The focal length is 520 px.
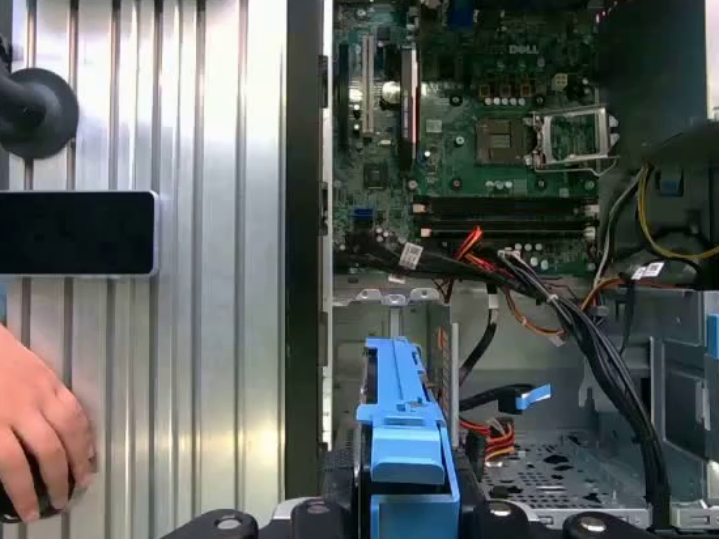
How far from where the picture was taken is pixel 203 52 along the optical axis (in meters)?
0.483

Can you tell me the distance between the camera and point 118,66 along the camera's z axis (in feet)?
1.583

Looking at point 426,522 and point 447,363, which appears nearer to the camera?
point 426,522

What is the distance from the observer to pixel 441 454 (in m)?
0.125

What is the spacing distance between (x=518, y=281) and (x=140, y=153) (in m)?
0.354

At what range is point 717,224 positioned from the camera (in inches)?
17.83

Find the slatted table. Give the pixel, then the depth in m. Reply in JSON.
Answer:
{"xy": [211, 209], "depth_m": 0.477}

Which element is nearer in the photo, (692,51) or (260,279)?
(692,51)

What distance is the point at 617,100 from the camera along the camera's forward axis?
0.429 metres

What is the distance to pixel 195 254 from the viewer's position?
0.476m

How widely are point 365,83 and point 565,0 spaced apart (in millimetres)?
171

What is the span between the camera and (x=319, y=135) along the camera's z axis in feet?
0.996

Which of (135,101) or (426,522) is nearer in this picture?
(426,522)

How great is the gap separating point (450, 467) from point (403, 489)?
1.5 cm

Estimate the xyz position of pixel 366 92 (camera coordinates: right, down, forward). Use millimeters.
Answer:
(6, -154, 451)

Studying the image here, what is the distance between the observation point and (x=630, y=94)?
16.07 inches

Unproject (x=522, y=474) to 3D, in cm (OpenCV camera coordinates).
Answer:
(12.3, 15.4, 38.8)

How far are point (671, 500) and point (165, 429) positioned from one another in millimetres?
401
